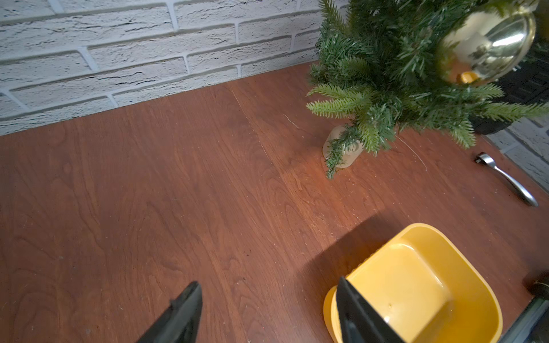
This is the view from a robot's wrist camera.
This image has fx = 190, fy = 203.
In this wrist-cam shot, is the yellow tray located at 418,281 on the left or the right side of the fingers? right
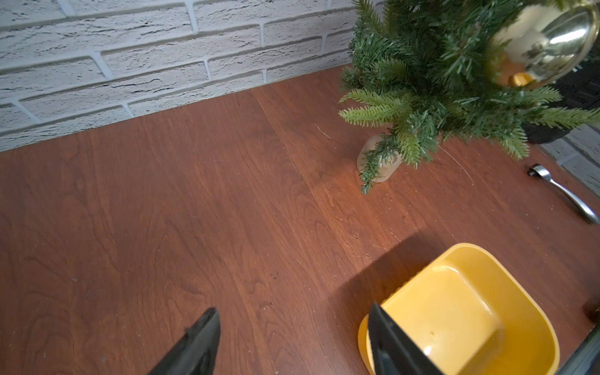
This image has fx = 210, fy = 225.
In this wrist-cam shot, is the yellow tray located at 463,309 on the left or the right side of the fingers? right
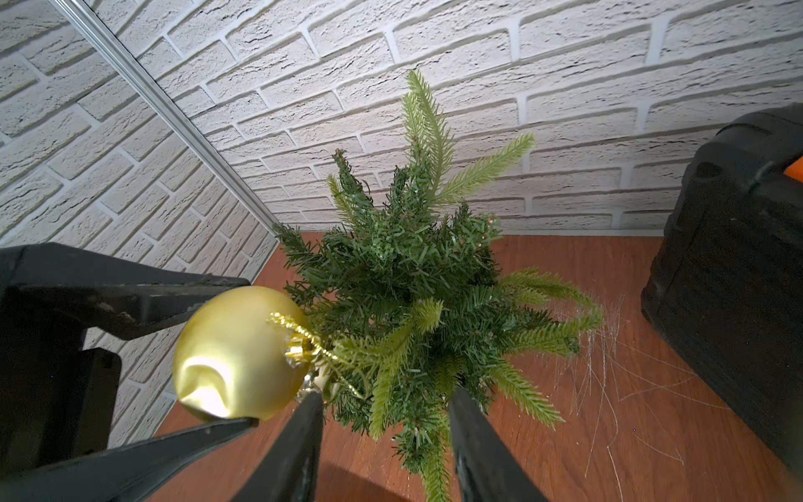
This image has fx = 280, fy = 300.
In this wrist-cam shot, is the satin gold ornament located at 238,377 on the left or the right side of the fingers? left
